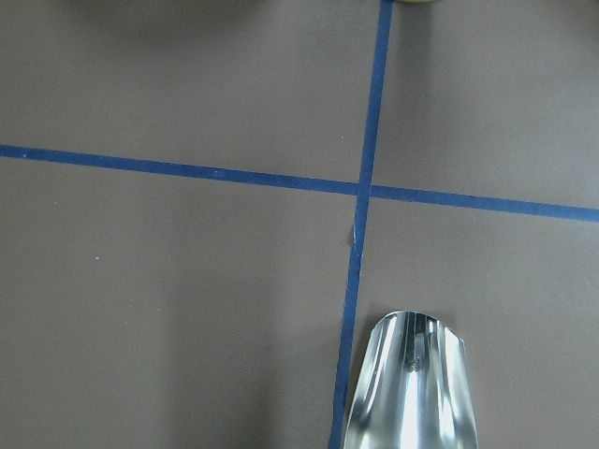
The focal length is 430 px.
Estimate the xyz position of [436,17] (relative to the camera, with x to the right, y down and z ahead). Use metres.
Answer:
(0.110, -0.166, 0.349)

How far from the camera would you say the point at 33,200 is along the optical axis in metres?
0.364

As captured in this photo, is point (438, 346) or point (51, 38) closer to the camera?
point (438, 346)

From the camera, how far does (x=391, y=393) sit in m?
0.333

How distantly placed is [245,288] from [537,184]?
0.249 metres

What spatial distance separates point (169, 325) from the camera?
357 millimetres

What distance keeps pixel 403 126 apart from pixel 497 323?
0.573 ft

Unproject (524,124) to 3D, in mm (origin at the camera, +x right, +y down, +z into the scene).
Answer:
(179, -79, 345)

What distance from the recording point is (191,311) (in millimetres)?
357

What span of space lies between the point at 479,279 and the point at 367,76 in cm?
18.7

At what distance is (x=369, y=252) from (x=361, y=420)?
0.131m

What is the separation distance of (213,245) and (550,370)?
28.9 cm

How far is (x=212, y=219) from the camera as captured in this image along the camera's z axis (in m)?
0.356

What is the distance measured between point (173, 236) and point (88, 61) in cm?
16.4

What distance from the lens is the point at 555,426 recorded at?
343 millimetres

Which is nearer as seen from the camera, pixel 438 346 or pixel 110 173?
pixel 438 346

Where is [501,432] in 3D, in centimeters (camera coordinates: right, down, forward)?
(16.1, 16.8, 34.6)

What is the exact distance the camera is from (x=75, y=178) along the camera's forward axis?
36.2cm

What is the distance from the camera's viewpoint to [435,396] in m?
0.331

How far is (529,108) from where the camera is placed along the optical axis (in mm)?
345
